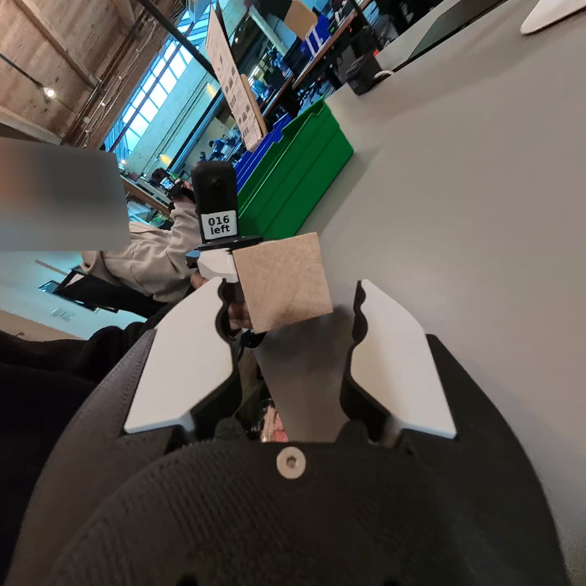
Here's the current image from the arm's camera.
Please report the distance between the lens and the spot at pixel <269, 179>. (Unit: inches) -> 15.7 inches.
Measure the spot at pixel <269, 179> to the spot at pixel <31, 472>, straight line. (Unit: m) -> 0.429 metres.
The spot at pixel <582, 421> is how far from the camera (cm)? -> 10.6 centimetres.
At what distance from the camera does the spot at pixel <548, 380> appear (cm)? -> 12.0 centimetres.
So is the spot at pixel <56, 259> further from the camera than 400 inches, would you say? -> Nope.
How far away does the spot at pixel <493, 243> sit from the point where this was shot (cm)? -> 17.4 centimetres.
